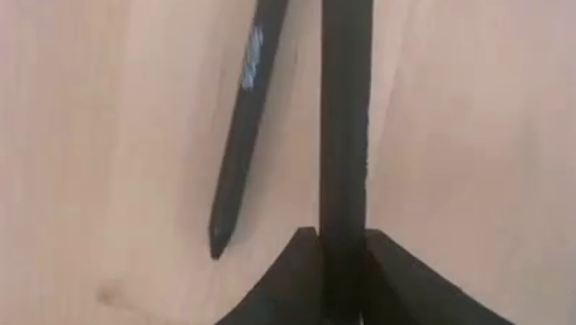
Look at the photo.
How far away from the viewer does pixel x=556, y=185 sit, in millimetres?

166

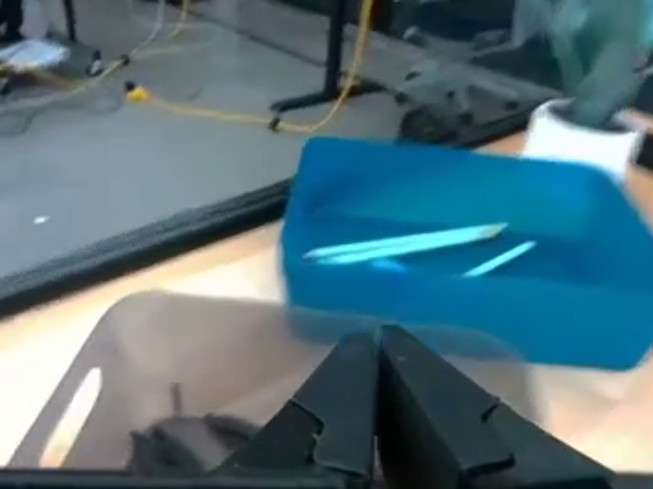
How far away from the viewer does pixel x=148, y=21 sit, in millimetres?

3906

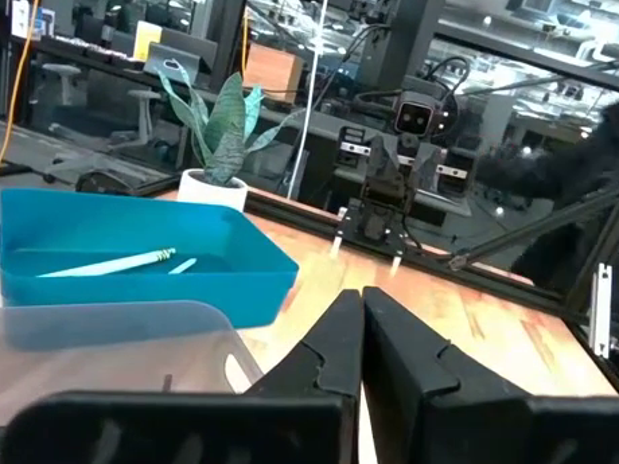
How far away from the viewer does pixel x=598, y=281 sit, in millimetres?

663

